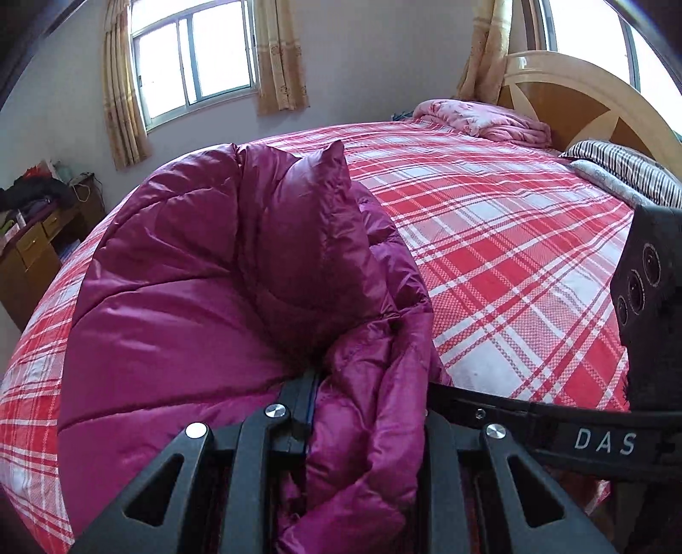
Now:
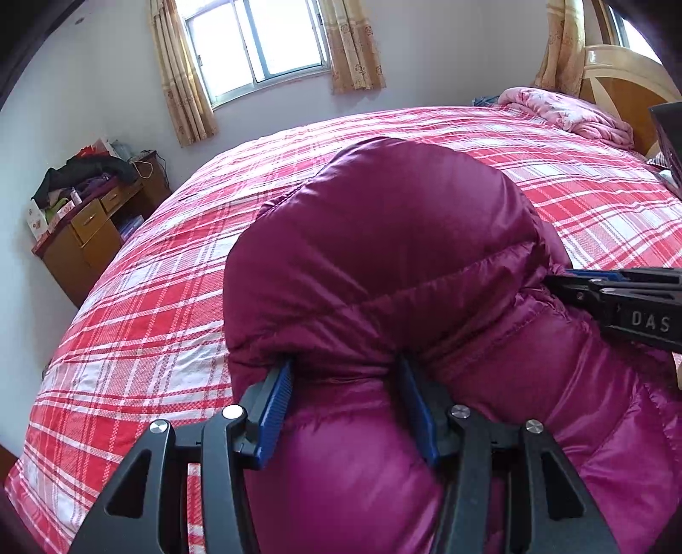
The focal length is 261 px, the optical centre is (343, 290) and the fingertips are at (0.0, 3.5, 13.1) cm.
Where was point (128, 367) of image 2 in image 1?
[62, 357]
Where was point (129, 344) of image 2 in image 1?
[64, 341]
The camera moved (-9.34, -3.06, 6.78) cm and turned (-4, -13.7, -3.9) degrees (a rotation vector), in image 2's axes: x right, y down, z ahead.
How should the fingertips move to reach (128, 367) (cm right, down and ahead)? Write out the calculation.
In image 1: (62, 357)
Lens distortion: significant, but it mostly cancels in the depth
Corrected for the turn = (62, 357) rotated by (4, 13.7, 3.9) degrees = (171, 314)
Parallax in y = 314 - 367 = -53 px
Pixels from centre = 314 - 290 = 24 px
Depth = (focal length * move down - pixels from centre * move ahead) / parallax = (261 * (-3.06) - 24 * 6.78) / (-53) = (-798.66 - 162.72) / (-53) = -961.38 / (-53) = 18.1 cm
Right of the camera ≈ -20.9 cm
Down from the camera ≈ 7.5 cm
From the fingertips = (right, down, depth) - fingertips = (-20.9, 7.5, 18.1) - (0.0, 3.5, 13.1) = (-20.9, 4.0, 5.0) cm
Between the fingers? no
